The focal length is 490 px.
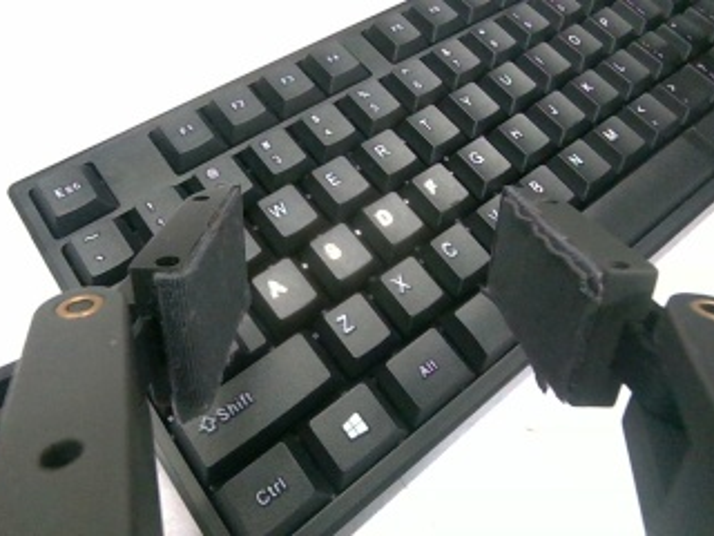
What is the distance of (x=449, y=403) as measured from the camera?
0.410 feet

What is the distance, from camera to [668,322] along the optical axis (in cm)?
6.7

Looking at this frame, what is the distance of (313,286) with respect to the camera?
0.130 meters

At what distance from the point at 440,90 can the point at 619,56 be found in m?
0.072

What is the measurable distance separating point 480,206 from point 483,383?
0.055 meters

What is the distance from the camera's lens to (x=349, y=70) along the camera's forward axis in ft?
0.534

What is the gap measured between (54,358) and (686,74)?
0.217 metres

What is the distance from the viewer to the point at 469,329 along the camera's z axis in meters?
0.129

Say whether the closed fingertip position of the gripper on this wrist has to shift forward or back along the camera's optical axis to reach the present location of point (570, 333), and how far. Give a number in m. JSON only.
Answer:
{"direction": "back", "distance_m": 0.034}

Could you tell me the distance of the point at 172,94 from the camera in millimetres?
177

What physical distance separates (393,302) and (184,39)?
14.2 cm

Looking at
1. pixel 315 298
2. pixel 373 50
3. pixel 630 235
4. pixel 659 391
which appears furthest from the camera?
pixel 373 50

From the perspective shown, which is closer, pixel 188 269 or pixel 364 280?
pixel 188 269

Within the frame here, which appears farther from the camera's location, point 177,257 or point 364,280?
point 364,280

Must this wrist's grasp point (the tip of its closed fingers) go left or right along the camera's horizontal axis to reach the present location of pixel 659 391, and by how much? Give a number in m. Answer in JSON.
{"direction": "right", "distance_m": 0.038}

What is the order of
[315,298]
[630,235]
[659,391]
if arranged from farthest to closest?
[630,235], [315,298], [659,391]

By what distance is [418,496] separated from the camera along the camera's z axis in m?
0.127

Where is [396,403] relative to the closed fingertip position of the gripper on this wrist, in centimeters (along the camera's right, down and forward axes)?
(1.0, 3.9, 1.5)

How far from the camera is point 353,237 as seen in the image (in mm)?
136

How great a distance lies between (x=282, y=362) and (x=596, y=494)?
0.092 metres

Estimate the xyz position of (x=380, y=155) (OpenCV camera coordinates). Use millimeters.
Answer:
(7, -34, 149)

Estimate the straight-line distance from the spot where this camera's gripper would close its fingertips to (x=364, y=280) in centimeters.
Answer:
2.8

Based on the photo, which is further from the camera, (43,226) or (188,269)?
(43,226)

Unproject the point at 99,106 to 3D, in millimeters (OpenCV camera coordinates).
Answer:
(-94, -59, 171)

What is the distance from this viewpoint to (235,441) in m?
0.110

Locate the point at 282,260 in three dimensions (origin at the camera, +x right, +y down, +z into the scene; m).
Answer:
(-0.020, -0.002, 0.131)

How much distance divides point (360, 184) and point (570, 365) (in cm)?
8.6
